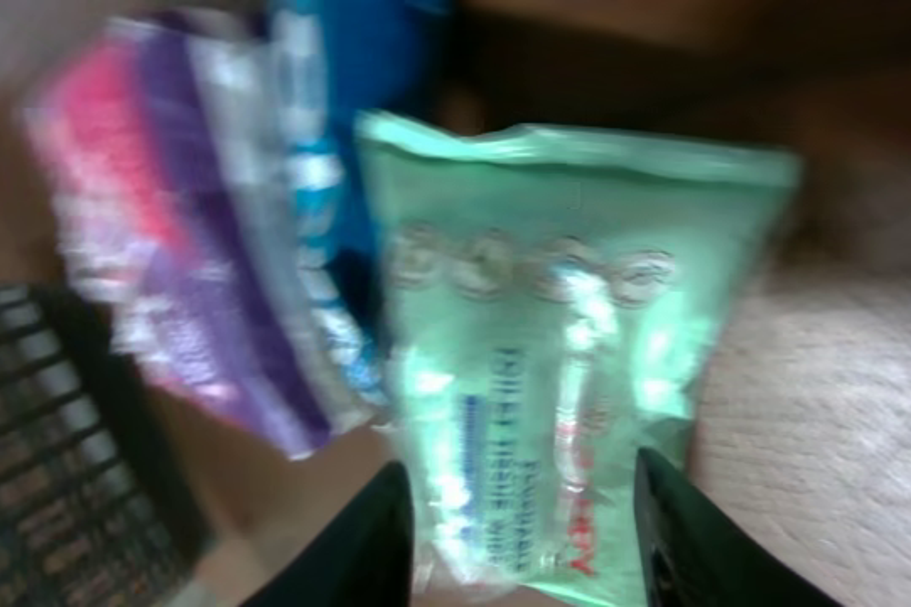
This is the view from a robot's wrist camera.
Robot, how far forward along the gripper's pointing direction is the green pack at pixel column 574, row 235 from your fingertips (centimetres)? 2 centimetres
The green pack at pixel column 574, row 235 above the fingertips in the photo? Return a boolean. true
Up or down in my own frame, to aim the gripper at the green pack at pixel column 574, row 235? up
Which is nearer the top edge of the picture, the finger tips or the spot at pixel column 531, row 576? the finger tips
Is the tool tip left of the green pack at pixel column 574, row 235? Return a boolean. true
